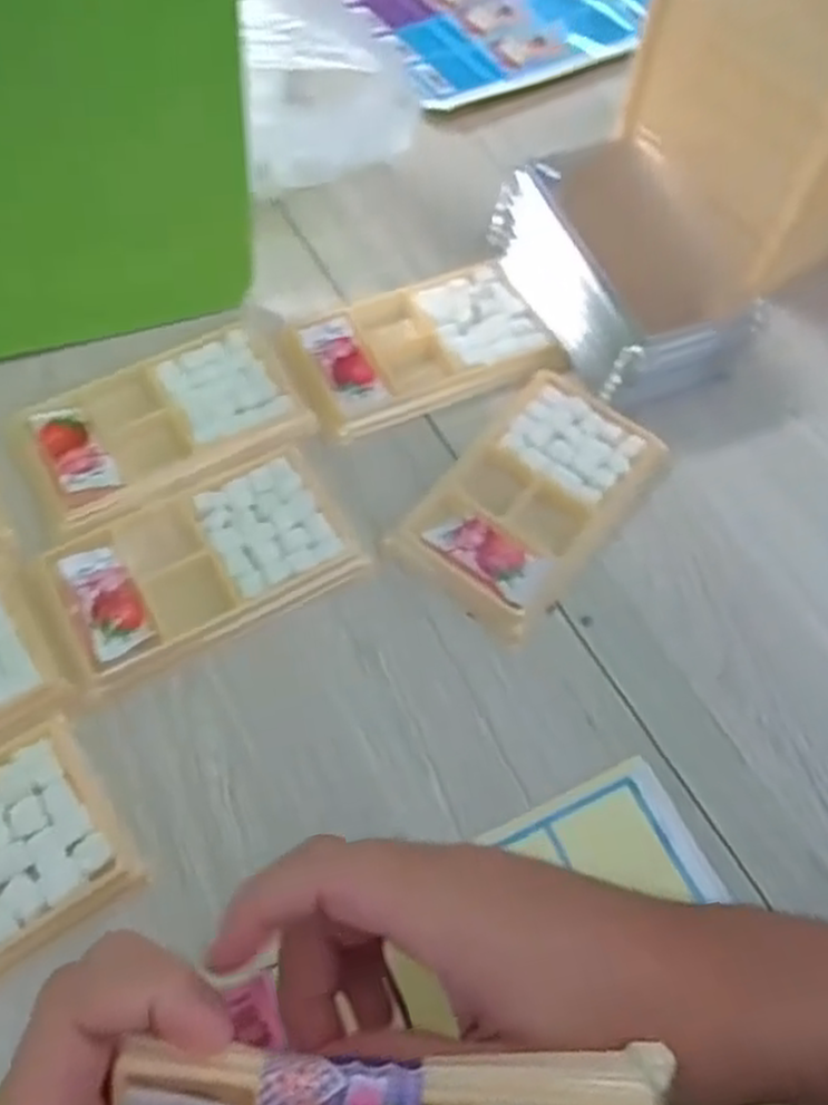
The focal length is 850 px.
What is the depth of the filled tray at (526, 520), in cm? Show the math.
Edge pixels: (611, 407), (450, 595)
True size: about 12.1 cm
Size in the image = sqrt((611 - 450)^2 + (595 - 407)^2) = 248 px
Depth = focal length * true size / size in the image = 850 * 12.1 / 248 = 41.5 cm
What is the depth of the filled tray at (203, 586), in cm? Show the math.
Edge pixels: (52, 636), (336, 503)
True size: about 14.1 cm
Size in the image = sqrt((336 - 52)^2 + (636 - 503)^2) = 314 px
Depth = focal length * true size / size in the image = 850 * 14.1 / 314 = 38.2 cm
